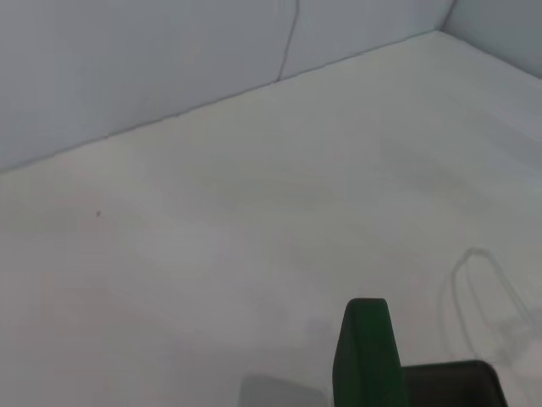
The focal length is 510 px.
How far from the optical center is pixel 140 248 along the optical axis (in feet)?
1.116

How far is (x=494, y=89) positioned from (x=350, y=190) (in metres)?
0.356

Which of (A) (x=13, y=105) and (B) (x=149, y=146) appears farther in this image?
(B) (x=149, y=146)

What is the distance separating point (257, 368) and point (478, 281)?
0.192m

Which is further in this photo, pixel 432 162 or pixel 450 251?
pixel 432 162

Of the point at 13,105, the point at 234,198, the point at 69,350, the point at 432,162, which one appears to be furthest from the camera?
the point at 432,162

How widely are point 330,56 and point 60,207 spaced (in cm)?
37.5

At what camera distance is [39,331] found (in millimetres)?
281

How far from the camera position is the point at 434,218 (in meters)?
0.435

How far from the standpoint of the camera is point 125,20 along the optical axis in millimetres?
359

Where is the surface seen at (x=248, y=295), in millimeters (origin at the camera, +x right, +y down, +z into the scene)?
(-11, 57, 330)

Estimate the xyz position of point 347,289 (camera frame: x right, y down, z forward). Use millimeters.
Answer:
(56, 57, 353)

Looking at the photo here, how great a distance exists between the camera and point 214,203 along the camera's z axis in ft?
1.278

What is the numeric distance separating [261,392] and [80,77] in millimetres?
241

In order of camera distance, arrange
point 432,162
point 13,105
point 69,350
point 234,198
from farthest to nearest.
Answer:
1. point 432,162
2. point 234,198
3. point 13,105
4. point 69,350

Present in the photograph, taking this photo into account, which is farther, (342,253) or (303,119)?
(303,119)

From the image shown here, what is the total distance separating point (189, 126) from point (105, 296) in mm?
198

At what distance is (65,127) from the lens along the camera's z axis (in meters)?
0.379

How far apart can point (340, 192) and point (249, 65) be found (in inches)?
6.22

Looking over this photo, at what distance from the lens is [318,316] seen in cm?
32.9

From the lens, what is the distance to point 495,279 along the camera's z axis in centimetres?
39.3

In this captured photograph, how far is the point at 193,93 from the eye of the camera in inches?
18.17

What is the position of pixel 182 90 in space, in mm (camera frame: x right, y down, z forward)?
(-72, -100, 447)
